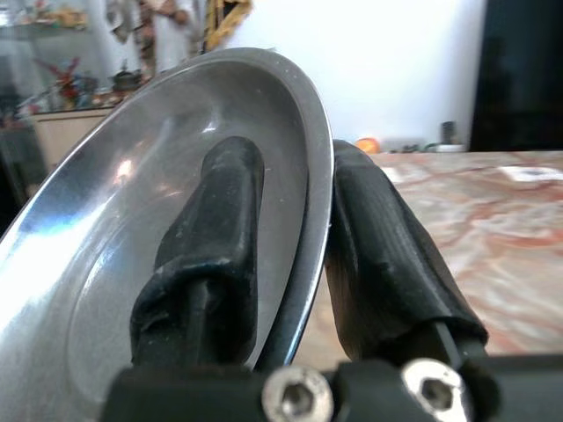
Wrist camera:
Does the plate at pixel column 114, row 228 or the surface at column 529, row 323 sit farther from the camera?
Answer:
The surface at column 529, row 323 is further.
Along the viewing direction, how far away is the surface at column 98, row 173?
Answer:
Looks like 8 inches.
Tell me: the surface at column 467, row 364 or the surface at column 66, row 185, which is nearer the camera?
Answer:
That would be the surface at column 467, row 364.
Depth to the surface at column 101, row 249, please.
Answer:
It's roughly 8 inches from the lens.
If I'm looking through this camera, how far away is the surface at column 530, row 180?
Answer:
The surface at column 530, row 180 sits about 24 inches away.
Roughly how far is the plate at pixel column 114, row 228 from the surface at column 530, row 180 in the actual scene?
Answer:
Somewhere around 27 inches.
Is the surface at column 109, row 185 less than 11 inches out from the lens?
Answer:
yes
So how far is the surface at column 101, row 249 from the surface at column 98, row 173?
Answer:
It comes to 2 inches.
